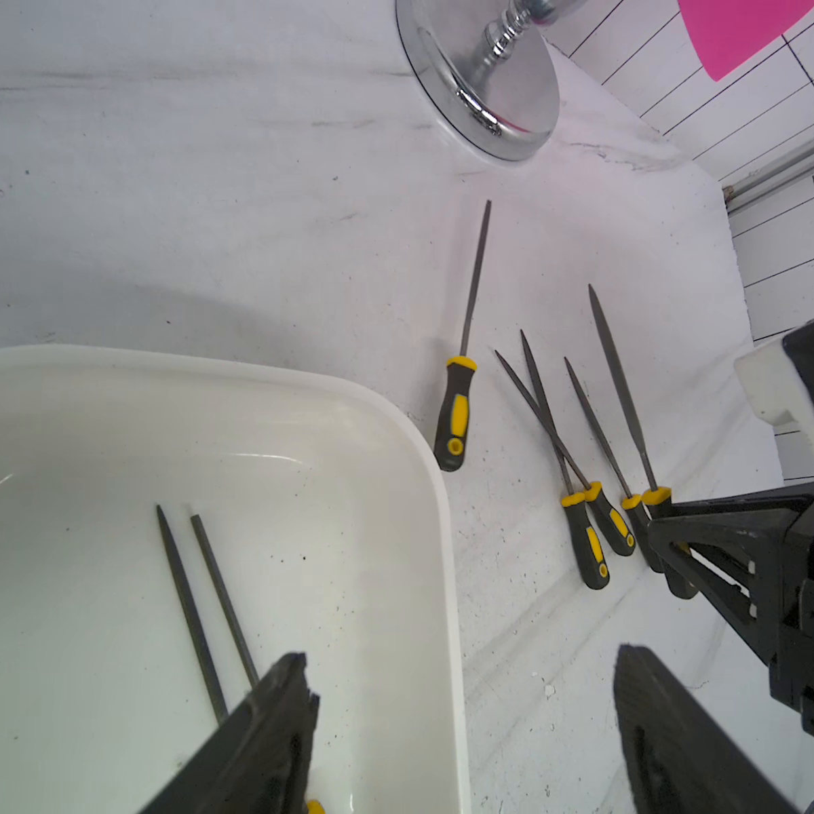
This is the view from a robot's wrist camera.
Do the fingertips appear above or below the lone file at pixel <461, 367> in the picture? below
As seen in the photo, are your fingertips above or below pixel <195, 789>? above
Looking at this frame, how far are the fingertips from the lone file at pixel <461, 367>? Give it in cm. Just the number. 20.3
